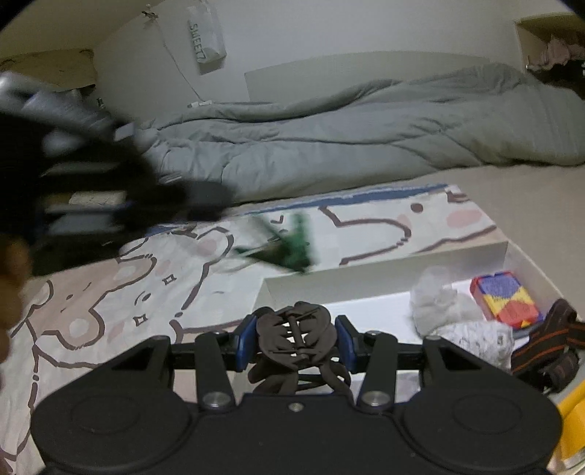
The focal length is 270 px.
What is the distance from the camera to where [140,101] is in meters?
1.06

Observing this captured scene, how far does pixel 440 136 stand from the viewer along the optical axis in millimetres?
604

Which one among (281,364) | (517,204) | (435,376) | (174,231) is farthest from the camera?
(174,231)

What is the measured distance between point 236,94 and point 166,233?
832 millimetres

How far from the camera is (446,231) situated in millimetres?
397

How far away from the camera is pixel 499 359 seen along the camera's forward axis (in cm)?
17.0

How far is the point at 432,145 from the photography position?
61.2 centimetres

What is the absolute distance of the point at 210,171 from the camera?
698 mm

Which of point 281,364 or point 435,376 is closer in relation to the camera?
point 435,376

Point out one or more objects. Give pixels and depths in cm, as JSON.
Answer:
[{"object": "grey duvet", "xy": [366, 139], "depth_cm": 65.0}, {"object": "bear-print blanket", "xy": [146, 292], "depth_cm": 43.4}, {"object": "white box", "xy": [384, 270], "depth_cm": 30.0}, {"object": "grey-white cloth", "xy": [450, 314], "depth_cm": 22.2}, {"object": "coloured block puzzle", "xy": [506, 300], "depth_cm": 22.8}]

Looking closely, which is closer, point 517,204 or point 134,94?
point 517,204

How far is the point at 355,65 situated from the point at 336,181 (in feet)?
2.28

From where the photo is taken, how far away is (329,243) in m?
0.44

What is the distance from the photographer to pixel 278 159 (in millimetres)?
687

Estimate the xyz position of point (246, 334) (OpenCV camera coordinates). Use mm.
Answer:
(-22, 34, 109)

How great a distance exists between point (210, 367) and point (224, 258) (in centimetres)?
40.6

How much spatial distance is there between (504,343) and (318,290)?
0.693 ft

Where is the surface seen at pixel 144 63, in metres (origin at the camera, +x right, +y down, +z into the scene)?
(-0.777, -0.961, 0.958)
